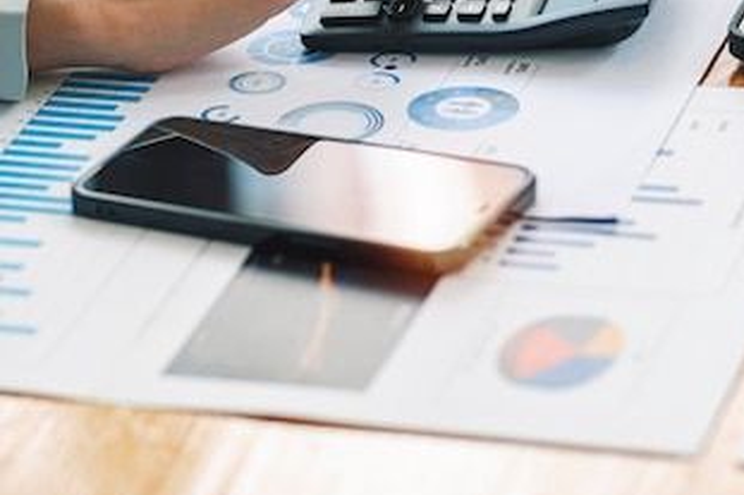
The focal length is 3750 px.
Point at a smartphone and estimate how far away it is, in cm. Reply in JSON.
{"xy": [307, 194], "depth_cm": 120.6}
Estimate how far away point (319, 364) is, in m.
1.14
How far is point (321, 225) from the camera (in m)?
1.19
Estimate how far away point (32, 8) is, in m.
1.32
